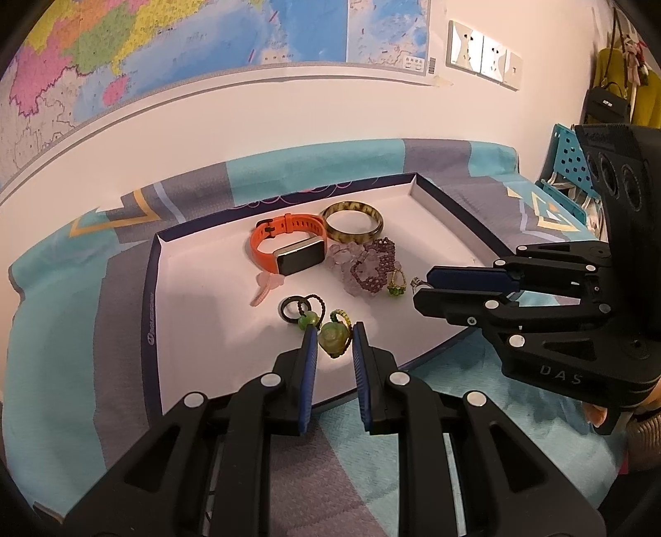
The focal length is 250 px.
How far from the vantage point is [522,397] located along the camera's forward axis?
130 millimetres

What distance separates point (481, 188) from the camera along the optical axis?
0.335 meters

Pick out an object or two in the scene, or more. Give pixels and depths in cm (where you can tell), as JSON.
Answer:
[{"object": "blue perforated basket", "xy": [572, 165]}, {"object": "shallow white tray", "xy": [198, 289], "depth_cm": 19.0}, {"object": "pink clip", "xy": [267, 287], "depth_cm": 19.0}, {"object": "green carved-bead ring", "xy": [333, 340]}]

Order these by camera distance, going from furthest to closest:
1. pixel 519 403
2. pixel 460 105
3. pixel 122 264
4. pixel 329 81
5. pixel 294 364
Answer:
pixel 460 105
pixel 329 81
pixel 122 264
pixel 519 403
pixel 294 364

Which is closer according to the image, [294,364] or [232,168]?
[294,364]

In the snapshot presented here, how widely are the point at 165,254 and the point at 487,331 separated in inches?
10.17

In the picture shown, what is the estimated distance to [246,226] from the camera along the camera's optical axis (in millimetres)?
236

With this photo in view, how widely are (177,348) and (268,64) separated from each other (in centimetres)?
29.6

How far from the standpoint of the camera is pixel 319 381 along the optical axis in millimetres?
146

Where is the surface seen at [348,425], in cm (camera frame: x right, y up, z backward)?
(0.9, -9.3, -12.8)

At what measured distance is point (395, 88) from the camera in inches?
11.39

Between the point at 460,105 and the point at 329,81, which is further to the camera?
the point at 460,105

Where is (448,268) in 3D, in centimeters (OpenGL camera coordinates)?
(7.2, -0.1, -14.8)

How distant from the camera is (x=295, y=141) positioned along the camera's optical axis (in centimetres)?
29.4

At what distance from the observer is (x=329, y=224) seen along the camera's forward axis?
0.253 metres

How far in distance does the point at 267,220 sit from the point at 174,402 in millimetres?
170

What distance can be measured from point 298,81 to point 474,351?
32.8 centimetres

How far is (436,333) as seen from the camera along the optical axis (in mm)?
171
